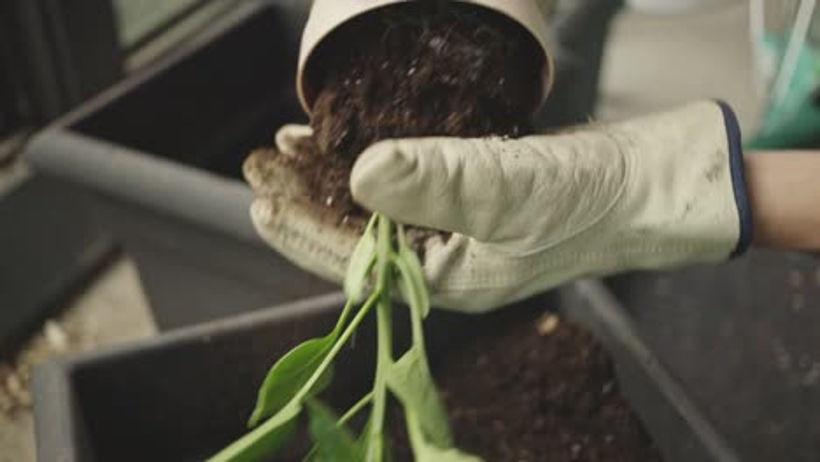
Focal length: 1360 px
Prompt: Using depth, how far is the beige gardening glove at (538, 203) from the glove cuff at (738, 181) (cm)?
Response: Around 10.1 centimeters.

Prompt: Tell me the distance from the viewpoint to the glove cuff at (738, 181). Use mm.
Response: Around 616 millimeters.

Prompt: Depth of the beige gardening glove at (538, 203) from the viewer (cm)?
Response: Around 58.0 centimeters.

